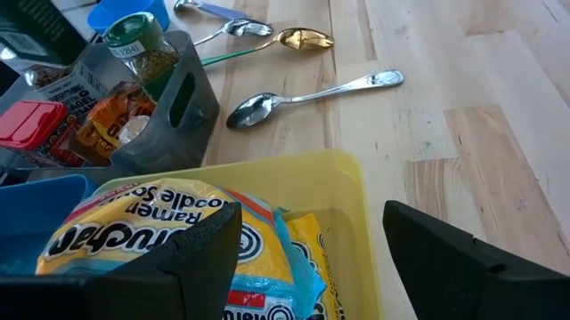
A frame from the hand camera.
Which way would a fan aimed from the gold spoon at (297, 38) at the green-lidded jar at (134, 38) push the air, right or left as seen by the camera?
[1] left [2] right
1
If a printer prints this photo starting from its bottom edge, which of the green-lidded jar at (134, 38) or the ramen noodle packet at (123, 221) gets printed first?
[1] the ramen noodle packet [2] the green-lidded jar
1
Which direction, left or right from the camera's perspective, does the green-lidded jar at (134, 38) travel if someone pushes it directly toward the gold spoon at (297, 38)?
[1] left [2] right
2
If someone viewed this photo upside down, would the silver spoon at (256, 108) look lower than the ramen noodle packet at (123, 221) to them?
[1] no [2] yes
2
To slide the ramen noodle packet at (123, 221) toward the centre of the photo, which side of it should I push, right or left?
[1] left [2] right
1
